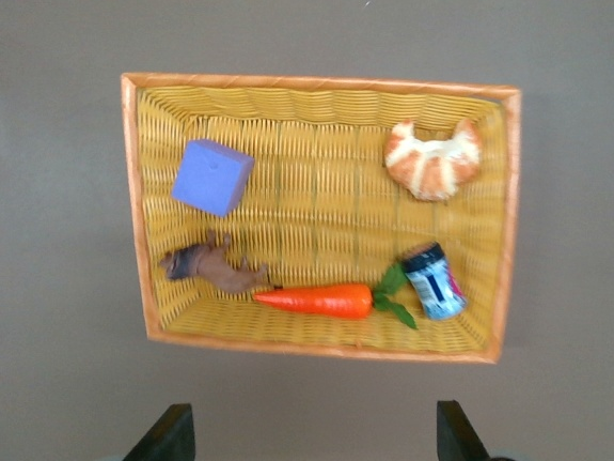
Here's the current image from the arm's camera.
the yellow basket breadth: 0.40 metres
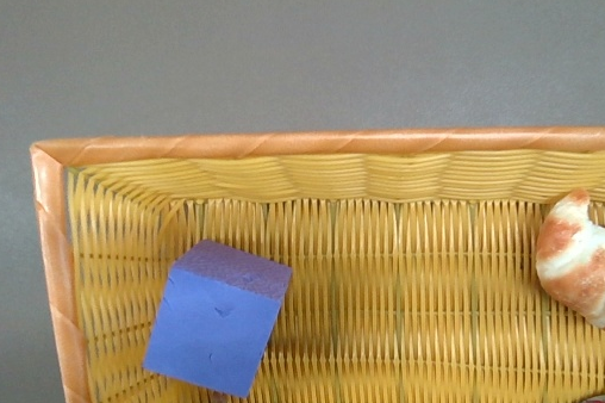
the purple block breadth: 0.06 metres
